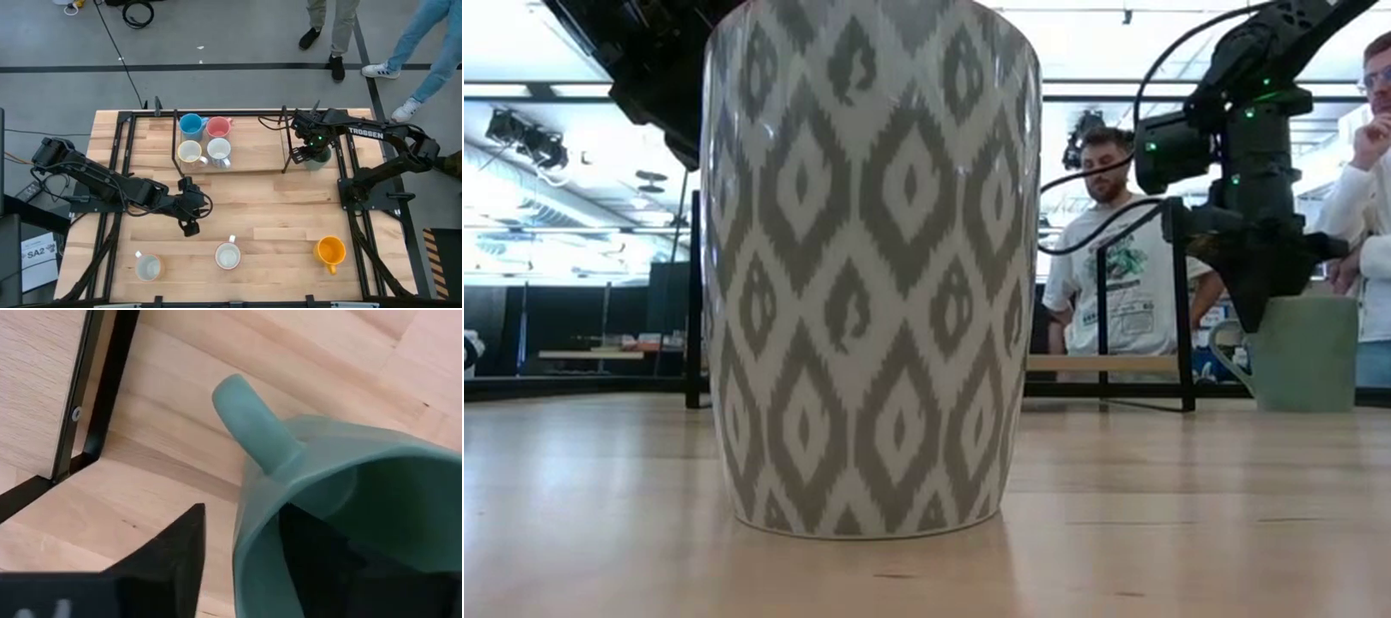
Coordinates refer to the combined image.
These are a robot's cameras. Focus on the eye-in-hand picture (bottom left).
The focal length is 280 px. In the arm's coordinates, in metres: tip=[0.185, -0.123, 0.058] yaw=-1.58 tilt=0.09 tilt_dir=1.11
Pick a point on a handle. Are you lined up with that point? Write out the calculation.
Handle: pixel (252, 422)
Going straight down, the gripper lands at: (246, 464)
Gap right in the image ≈ 0.001 m
Gap up in the image ≈ 0.038 m
Image right, in the arm's axes = (cos(yaw), sin(yaw)) = (cos(-1.58), sin(-1.58)) = (-0.009, -1.000)
Image up, in the arm's axes = (-sin(yaw), cos(yaw)) = (1.000, -0.009)
Move = gap right * image right + gap up * image up = 0.001 * (-0.009, -1.000) + 0.038 * (1.000, -0.009) = (0.038, -0.001) m
New position = tip + move = (0.185, -0.123) + (0.038, -0.001) = (0.223, -0.124) m
Distance to move = sqrt(0.038^2 + (-0.001)^2) = 0.038 m
Lined up (within 0.02 m)? 0.038 >= 0.02, so no
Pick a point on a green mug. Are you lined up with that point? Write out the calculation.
Green mug: pixel (350, 507)
Going straight down, the gripper lands at: (246, 464)
Gap right in the image ≈ 0.061 m
Gap up in the image ≈ -0.021 m
Image right, in the arm's axes = (cos(yaw), sin(yaw)) = (cos(-1.58), sin(-1.58)) = (-0.009, -1.000)
Image up, in the arm's axes = (-sin(yaw), cos(yaw)) = (1.000, -0.009)
Move = gap right * image right + gap up * image up = 0.061 * (-0.009, -1.000) + (-0.021) * (1.000, -0.009) = (-0.022, -0.061) m
New position = tip + move = (0.185, -0.123) + (-0.022, -0.061) = (0.163, -0.184) m
Distance to move = sqrt((-0.022)^2 + (-0.061)^2) = 0.065 m
Lined up (within 0.02 m)? 0.065 >= 0.02, so no
